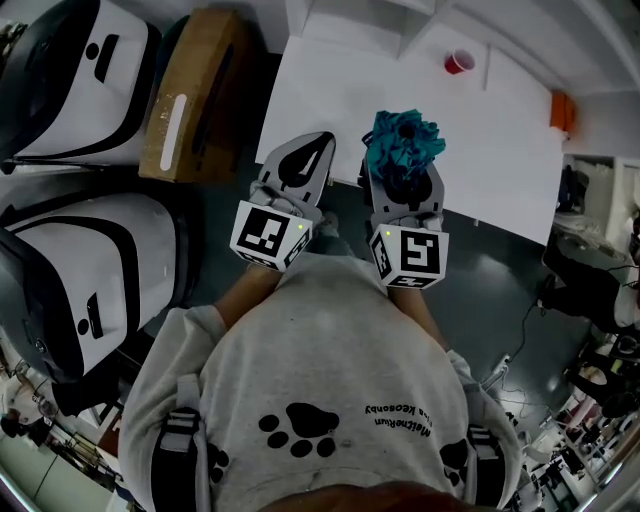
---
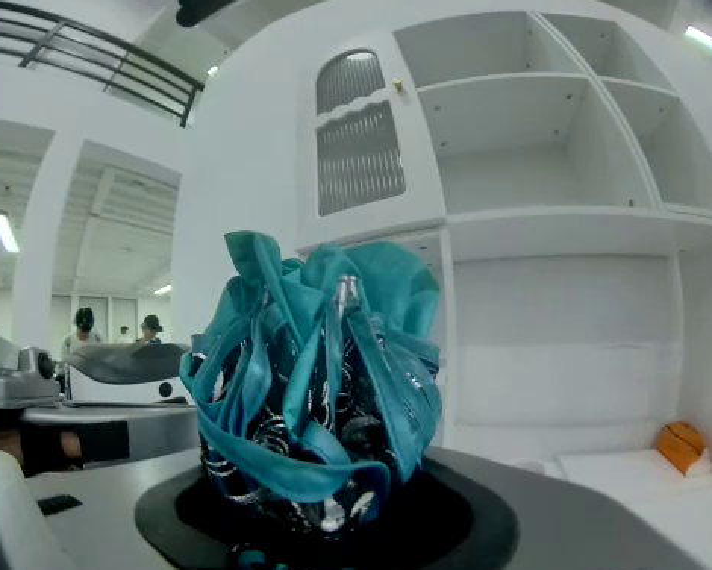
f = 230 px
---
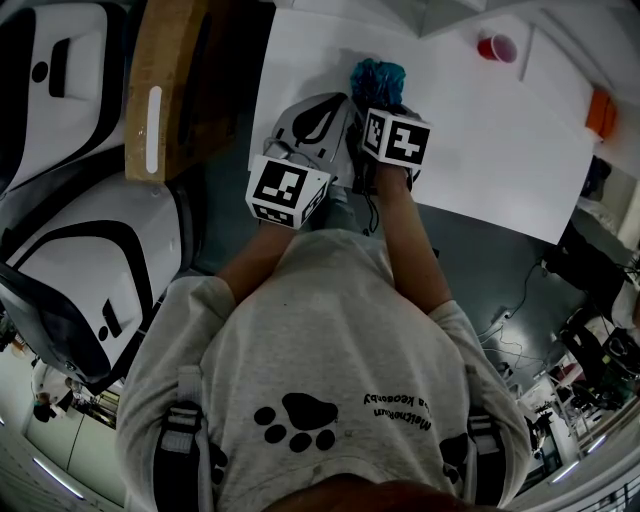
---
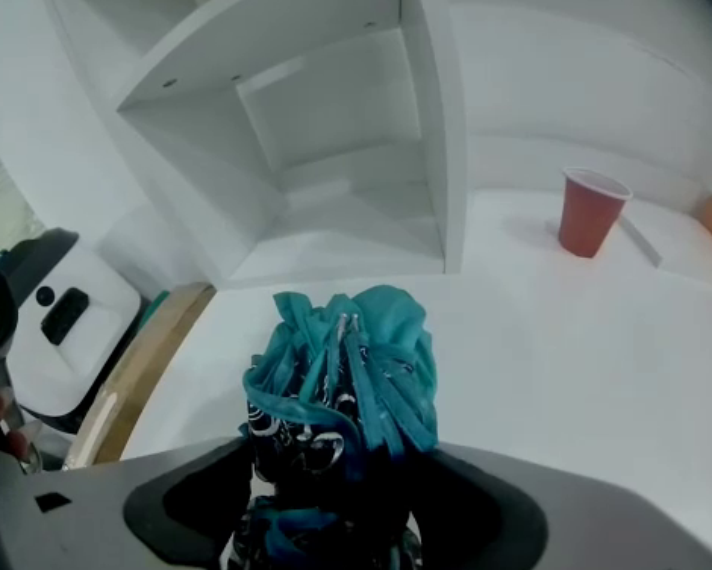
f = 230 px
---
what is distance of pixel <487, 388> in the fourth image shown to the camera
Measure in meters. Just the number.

0.138

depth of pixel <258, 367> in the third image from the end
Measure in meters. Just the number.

0.066

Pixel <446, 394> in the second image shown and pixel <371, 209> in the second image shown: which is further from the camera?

pixel <371, 209> in the second image shown

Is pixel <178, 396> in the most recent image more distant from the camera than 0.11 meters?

yep

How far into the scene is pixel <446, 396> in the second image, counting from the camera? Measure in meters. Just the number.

0.345

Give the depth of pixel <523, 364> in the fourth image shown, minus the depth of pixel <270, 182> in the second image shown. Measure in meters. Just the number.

-0.819

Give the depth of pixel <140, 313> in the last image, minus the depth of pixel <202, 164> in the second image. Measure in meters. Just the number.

-0.752

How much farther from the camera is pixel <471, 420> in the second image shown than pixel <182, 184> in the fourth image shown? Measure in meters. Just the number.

0.304

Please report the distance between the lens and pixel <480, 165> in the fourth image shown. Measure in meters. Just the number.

0.345

